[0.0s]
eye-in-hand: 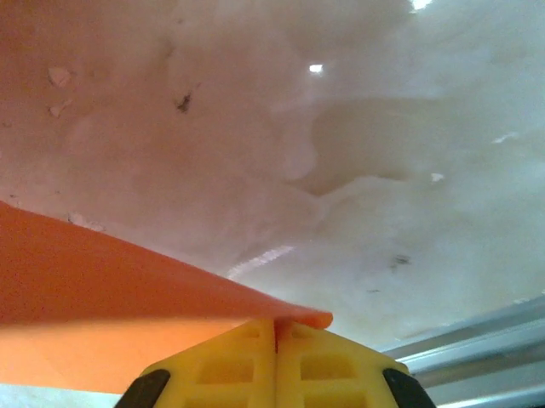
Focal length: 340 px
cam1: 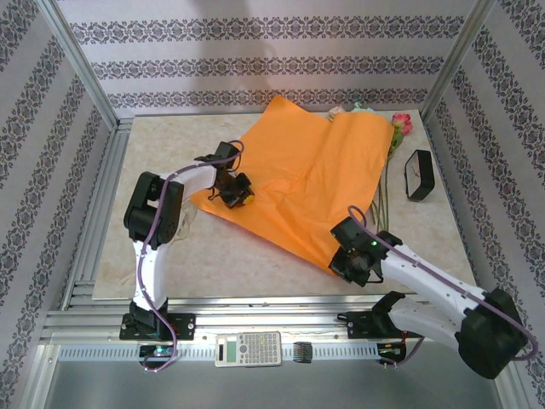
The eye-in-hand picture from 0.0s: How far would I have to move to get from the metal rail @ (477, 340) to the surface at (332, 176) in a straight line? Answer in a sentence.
I get 8.3 cm.
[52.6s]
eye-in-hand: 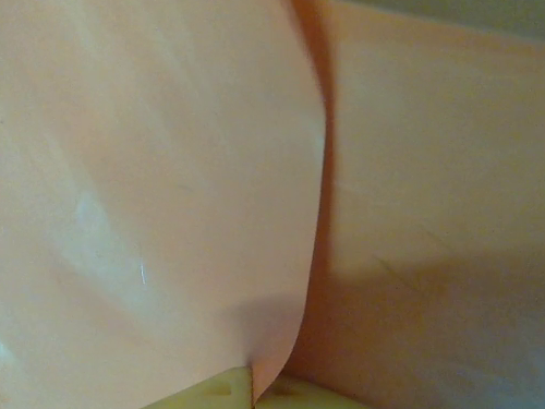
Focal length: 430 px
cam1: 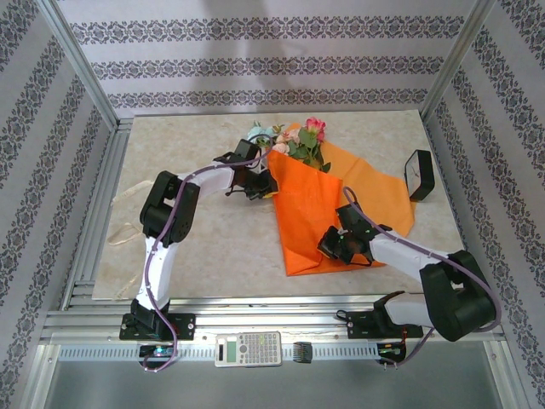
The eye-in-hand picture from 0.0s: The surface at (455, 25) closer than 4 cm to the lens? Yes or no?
no
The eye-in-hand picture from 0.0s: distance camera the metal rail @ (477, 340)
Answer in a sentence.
That's 12.1 cm.
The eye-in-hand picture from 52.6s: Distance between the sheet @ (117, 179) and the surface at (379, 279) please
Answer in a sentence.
It's about 6.1 cm.
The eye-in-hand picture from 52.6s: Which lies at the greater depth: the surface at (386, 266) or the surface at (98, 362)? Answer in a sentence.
The surface at (98, 362) is further away.
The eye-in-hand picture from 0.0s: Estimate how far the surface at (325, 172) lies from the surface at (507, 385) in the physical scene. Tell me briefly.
Close to 11.2 cm.
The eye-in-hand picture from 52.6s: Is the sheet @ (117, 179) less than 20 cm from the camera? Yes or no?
yes
